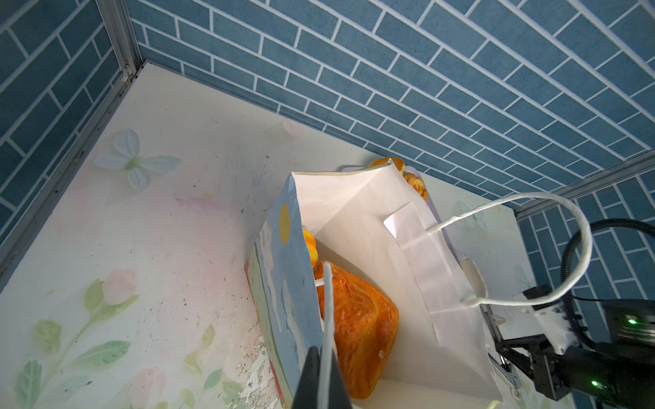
How far back from the lens is the point at <150, 222>?
A) 0.86 m B) 0.37 m C) 0.56 m D) 1.33 m
Answer: B)
As seen in the photo, which lies farther from the camera: the point at <241, 118> or the point at <228, 223>?
A) the point at <241, 118> B) the point at <228, 223>
Answer: A)
Distance between the point at <150, 222> and the point at <210, 38> please
A) 0.35 m B) 0.22 m
Answer: A)
The point at <583, 114> — depth?
A) 0.52 m B) 0.24 m
Answer: A)
Length of the straight line joining the point at <583, 114> and the point at <383, 69>?
A) 0.47 m B) 0.31 m
Answer: A)
Tell me the distance between the point at <241, 118> and the point at <228, 223>.
A) 0.44 m B) 0.24 m
Answer: B)
